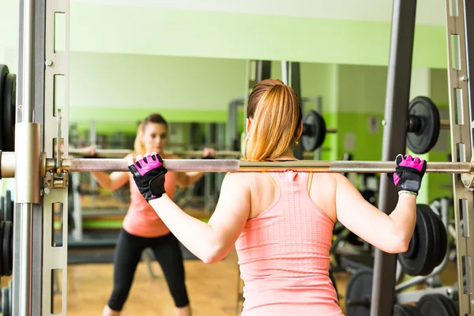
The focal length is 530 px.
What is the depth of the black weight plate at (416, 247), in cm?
251.2
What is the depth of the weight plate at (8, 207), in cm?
285.0
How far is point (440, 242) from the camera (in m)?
2.473
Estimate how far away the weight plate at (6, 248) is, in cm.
203.9
